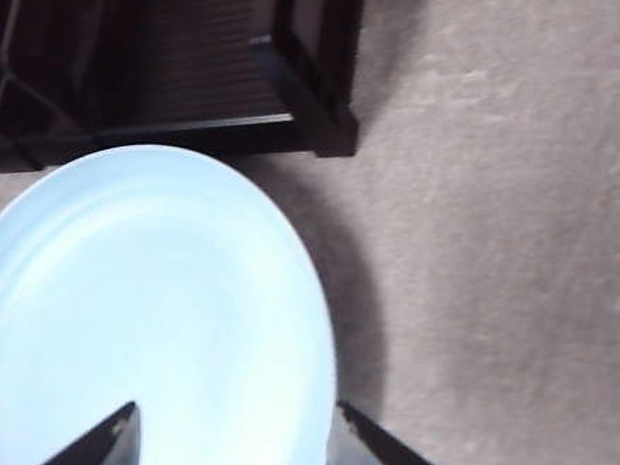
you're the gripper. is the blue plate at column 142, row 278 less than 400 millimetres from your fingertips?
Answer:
yep
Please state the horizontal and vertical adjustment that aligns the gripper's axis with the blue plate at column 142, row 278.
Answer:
left by 42 millimetres / down by 25 millimetres
